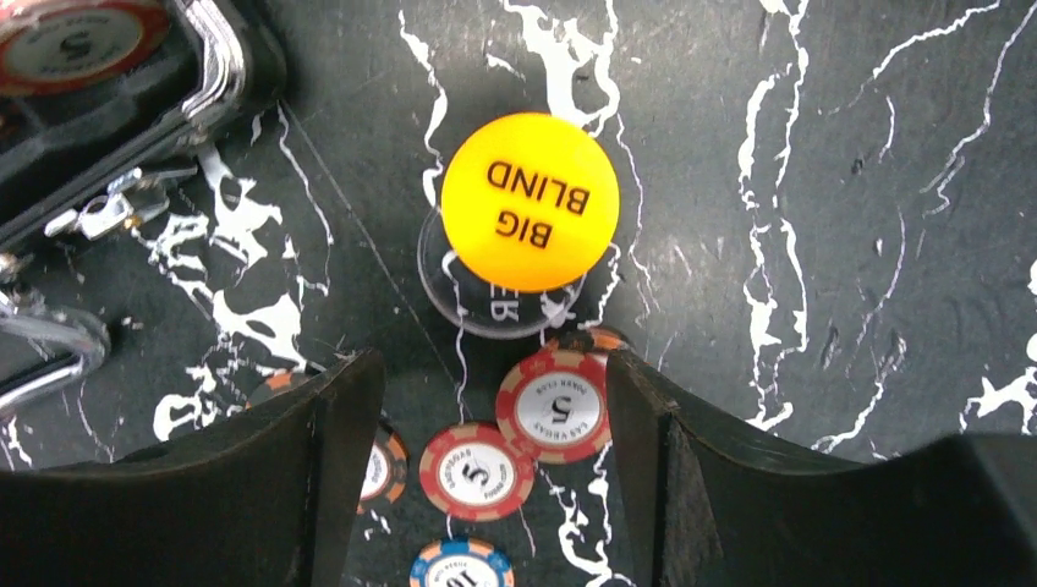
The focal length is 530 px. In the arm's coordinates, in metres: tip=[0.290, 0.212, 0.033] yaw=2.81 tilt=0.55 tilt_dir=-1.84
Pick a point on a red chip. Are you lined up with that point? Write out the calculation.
Red chip: pixel (552, 409)
Spot straight below the gripper: (496, 334)
Offset right in the image ≈ 0.018 m
Offset up in the image ≈ -0.021 m
Image right, in the arm's axes = (cos(yaw), sin(yaw)) = (cos(2.81), sin(2.81)) = (-0.946, 0.326)
Image up, in the arm's axes = (-sin(yaw), cos(yaw)) = (-0.326, -0.946)
Move = offset right × image right + offset up × image up = 0.018 × (-0.946, 0.326) + (-0.021) × (-0.326, -0.946) = (-0.010, 0.026) m
Goal = tip + move = (0.290, 0.212) + (-0.010, 0.026) = (0.280, 0.238) m
Length of the move = √((-0.010)² + 0.026²) = 0.028 m
Lined up (within 0.02 m)? 0.028 ≥ 0.02, so no
